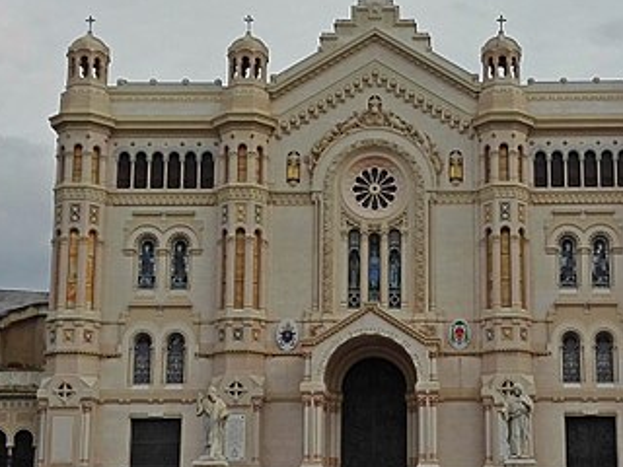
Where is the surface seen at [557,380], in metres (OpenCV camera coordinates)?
(8.43, 5.03, 43.50)

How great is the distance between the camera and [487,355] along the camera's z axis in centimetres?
4297

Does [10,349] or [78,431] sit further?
[10,349]

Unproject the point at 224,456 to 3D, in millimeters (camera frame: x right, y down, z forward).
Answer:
(-2833, 7324, 42434)

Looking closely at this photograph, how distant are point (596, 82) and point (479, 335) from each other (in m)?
10.3

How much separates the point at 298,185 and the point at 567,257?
985 centimetres

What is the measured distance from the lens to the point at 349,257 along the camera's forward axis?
149 feet

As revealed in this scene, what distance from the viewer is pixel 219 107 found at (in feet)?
154

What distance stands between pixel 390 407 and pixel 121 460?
9.38 metres

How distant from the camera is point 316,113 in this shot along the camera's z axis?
153 feet

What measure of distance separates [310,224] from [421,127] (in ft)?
17.4

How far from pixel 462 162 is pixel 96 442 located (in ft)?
52.4

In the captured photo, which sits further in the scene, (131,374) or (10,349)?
(10,349)

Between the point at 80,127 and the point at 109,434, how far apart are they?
425 inches

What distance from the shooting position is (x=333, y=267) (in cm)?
4490

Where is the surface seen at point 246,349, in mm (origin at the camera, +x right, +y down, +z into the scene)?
(-2184, 3908, 43613)

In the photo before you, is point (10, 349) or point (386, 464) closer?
point (386, 464)

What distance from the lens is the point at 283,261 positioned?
45392 millimetres

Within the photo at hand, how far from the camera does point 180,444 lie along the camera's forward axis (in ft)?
145

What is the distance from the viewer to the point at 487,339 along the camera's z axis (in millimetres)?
43019

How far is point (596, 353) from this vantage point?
143ft
